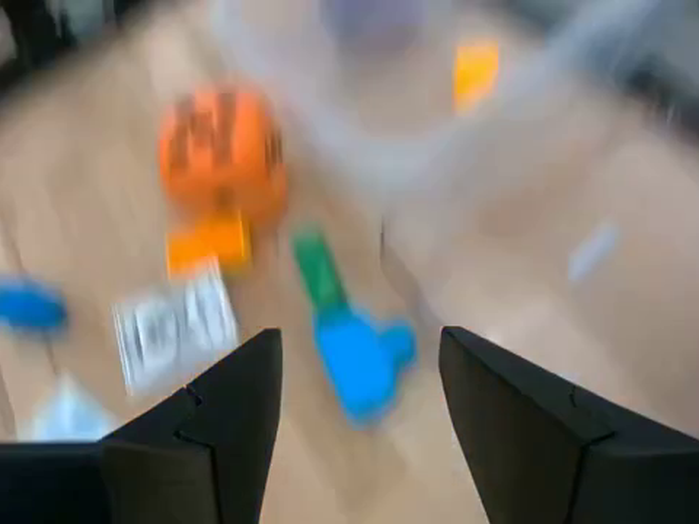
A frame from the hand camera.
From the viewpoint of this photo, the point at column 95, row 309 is 375mm away.
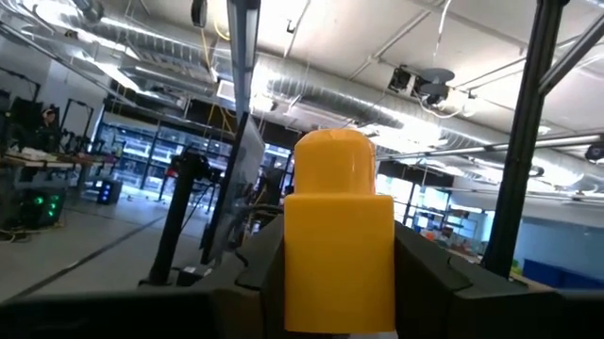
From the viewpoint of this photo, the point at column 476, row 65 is 3194mm away.
